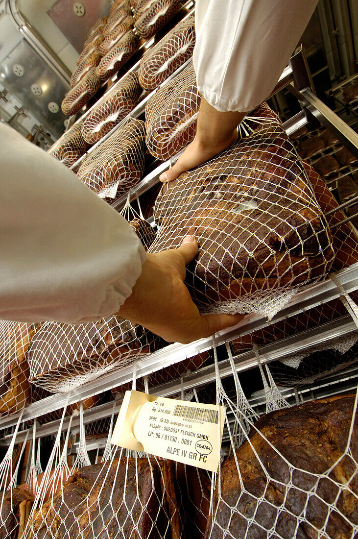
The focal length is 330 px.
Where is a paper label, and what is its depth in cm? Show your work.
Pixel: (171, 428)
Endpoints: (118, 416), (221, 440)
Span in pixels = √((221 - 118)² + (440 - 416)²) = 106 px
True span ≈ 11.4 cm
Depth = focal length × true span / span in pixels = 330 × 11.4 / 106 = 35.5 cm
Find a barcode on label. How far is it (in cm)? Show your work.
Pixel: (196, 413)
Endpoints: (174, 409), (218, 417)
Span in pixels = √((218 - 174)² + (417 - 409)²) = 45 px
True span ≈ 4.8 cm
Depth = focal length × true span / span in pixels = 330 × 4.8 / 45 = 35.2 cm
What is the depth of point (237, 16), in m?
0.275
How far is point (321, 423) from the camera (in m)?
0.304
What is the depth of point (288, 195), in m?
0.349
